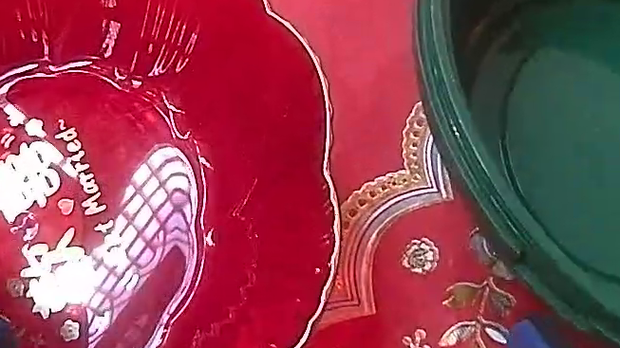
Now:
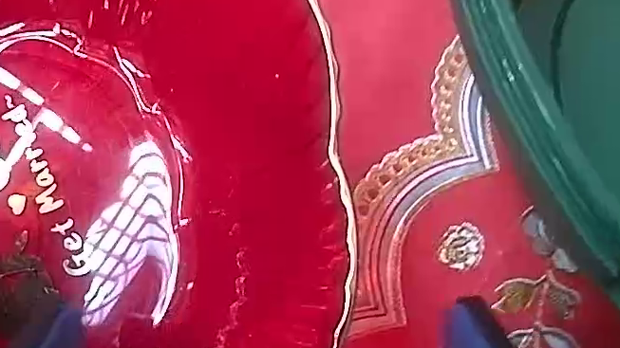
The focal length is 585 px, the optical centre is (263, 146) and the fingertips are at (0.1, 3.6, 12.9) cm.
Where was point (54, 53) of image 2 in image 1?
[102, 86]
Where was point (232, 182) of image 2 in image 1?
[244, 195]
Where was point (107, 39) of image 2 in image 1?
[149, 79]
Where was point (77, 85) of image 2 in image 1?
[121, 114]
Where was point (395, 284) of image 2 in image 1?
[368, 282]
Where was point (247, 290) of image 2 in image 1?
[256, 275]
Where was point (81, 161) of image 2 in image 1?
[122, 175]
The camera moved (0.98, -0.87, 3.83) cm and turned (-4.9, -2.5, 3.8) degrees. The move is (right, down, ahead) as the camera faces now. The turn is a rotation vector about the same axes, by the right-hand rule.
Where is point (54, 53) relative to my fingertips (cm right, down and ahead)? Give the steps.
Same point in image 1: (102, 86)
Lens distortion: significant, but it mostly cancels in the depth
Without the rotation = (102, 86) rotated by (4.9, 2.5, -3.8) degrees = (122, 46)
Shift in x = 122 - 54 = 68 px
Pixels from centre = 122 - 263 = -141 px
Depth = (focal length * move right - pixels from centre * move ahead) / shift = (585 * 0.98 - (-141) * 3.83) / 68 = (573.3 - (-540.03)) / 68 = 1113.33 / 68 = 16.4 cm
Right of the camera: about -6.2 cm
Down from the camera: about -2.7 cm
From the fingertips = (right, down, depth) - fingertips = (-6.2, -2.7, 16.4) - (0.1, 3.6, 12.9) = (-6.3, -6.3, 3.5) cm
Between the fingers? no
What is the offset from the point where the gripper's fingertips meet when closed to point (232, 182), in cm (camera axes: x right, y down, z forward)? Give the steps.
Same point in image 1: (244, 195)
Lens distortion: small
Without the rotation = (244, 195) rotated by (4.9, 2.5, -3.8) degrees = (271, 145)
Shift in x = 271 - 232 = 39 px
Pixels from centre = 271 - 263 = 8 px
Depth = (focal length * move right - pixels from centre * move ahead) / shift = (585 * 0.98 - 8 * 3.83) / 39 = (573.3 - 30.64) / 39 = 542.66 / 39 = 13.9 cm
Right of the camera = (x - centre x) * depth / focal length = (232 - 263) * 13.9 / 585 = -0.7 cm
Down from the camera = (y - centre y) * depth / focal length = (182 - 146) * 13.9 / 585 = 0.9 cm
From the fingertips = (right, down, depth) - fingertips = (-0.7, 0.9, 13.9) - (0.1, 3.6, 12.9) = (-0.8, -2.7, 1.0) cm
Between the fingers? no
